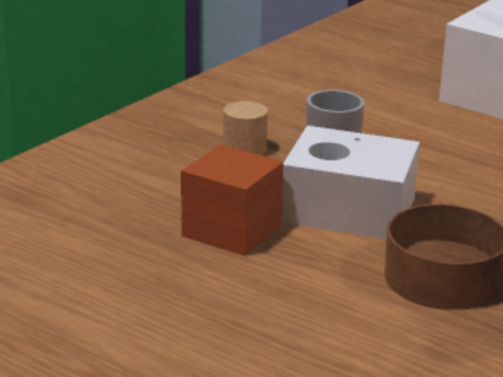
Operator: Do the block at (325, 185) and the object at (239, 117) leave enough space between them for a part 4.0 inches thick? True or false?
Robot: False
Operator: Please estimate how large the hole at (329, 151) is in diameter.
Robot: Approx. 1.1 inches
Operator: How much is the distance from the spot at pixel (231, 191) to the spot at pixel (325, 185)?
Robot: Approx. 2.7 inches
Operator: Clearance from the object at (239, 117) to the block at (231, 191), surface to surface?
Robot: Approx. 2.9 inches
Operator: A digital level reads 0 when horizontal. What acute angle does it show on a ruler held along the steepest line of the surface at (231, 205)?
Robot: Approx. 90°
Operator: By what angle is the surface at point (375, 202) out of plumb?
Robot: Approx. 0°
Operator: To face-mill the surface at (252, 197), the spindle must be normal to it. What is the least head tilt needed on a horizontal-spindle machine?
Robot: Approx. 0°
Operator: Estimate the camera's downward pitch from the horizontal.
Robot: Approx. 27°
